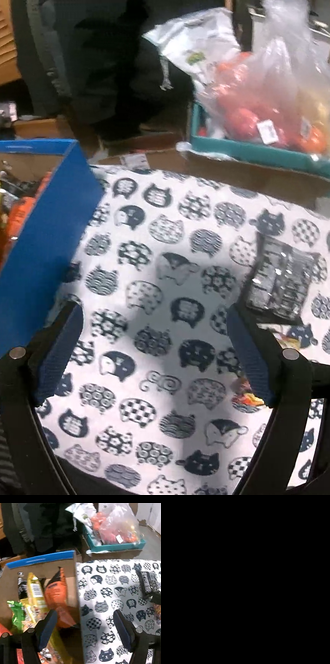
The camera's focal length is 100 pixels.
Going straight from point [113, 536] to the snack box @ [40, 567] covers 36.1 centimeters.
The range from the camera to the snack box @ [40, 567] is 26.9 centimeters.
The estimated depth of point [96, 653] from the camera is 19.5 centimeters.
Along the camera's viewing axis, point [49, 534] is 45.6 centimeters out.
Relative to the camera, point [61, 555] sits at a depth of 24.1 centimeters.
Comparing point [15, 527] and point [33, 620], the more distant object is point [15, 527].
Going straight from point [33, 620] to point [49, 534] covers 43.6 centimeters.
Point [113, 536] has a depth from the camera of 41.2 centimeters.
